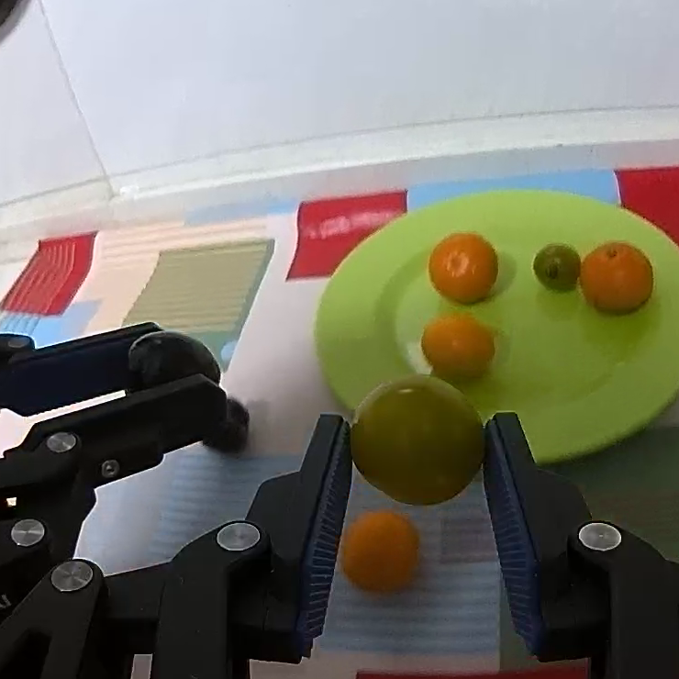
- gripper opening for the green fruit at [416, 431]: 3 cm
- farther from lens, the lime green plate or the green fruit at [416, 431]: the lime green plate
- Distance (the green fruit at [416, 431], the lime green plate at [584, 377]): 19 cm
